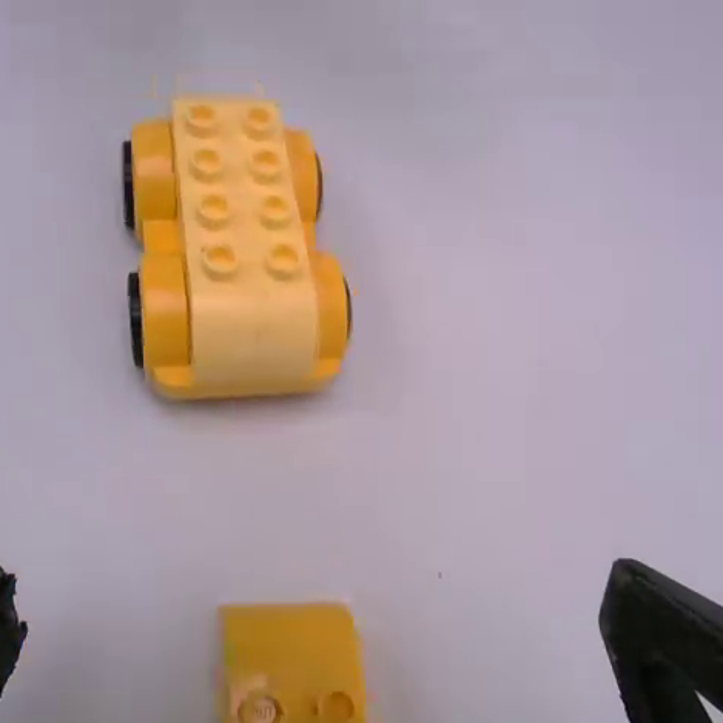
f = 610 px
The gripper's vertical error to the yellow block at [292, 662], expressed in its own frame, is 4 cm down.
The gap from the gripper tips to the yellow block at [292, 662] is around 5 cm.
